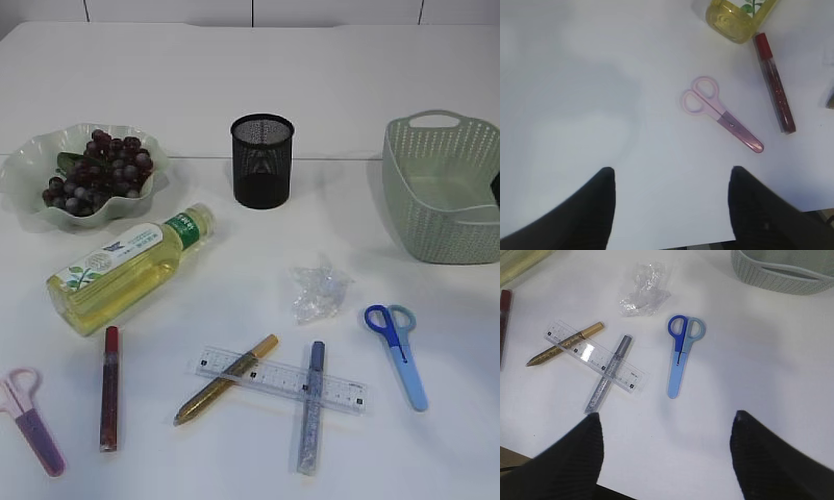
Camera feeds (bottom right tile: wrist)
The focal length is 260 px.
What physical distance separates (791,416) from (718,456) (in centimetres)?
11.4

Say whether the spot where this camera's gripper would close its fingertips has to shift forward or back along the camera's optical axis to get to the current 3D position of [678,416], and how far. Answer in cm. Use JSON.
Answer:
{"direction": "forward", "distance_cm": 25.1}

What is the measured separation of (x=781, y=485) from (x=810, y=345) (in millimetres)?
335

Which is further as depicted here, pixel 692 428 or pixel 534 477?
pixel 692 428

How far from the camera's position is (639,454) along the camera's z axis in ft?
1.224

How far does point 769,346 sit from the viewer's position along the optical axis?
0.366m

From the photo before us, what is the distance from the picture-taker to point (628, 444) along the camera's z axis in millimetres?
376

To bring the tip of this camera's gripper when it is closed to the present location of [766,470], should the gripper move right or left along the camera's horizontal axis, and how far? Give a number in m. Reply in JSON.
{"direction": "right", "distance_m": 0.033}

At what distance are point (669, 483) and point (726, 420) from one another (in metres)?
0.120

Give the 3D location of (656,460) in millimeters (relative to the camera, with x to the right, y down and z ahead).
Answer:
(-17, 136, 369)

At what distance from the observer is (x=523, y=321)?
41.8 cm

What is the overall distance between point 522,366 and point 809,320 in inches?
17.17

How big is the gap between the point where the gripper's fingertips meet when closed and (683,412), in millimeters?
255

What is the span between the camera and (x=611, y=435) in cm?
38.1

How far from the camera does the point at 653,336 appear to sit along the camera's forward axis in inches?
15.30

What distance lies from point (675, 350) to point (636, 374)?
0.228 ft

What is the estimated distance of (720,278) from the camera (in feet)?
1.262

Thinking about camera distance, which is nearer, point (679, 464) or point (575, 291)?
point (679, 464)

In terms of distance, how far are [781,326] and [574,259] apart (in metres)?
0.339

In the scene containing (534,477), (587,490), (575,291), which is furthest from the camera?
(575,291)

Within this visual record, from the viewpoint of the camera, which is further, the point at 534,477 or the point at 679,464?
the point at 679,464

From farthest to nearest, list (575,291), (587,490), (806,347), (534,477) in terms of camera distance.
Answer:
(575,291)
(806,347)
(587,490)
(534,477)

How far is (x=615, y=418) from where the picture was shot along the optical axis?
383 millimetres

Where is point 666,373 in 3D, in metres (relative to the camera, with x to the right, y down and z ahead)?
(-0.003, 0.012, 0.380)

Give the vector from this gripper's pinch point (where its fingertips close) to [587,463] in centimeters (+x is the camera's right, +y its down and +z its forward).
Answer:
(-3.0, 1.2, -2.2)

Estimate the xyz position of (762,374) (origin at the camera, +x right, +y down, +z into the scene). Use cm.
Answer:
(13.4, 1.3, 36.3)

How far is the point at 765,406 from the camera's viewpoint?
359 millimetres
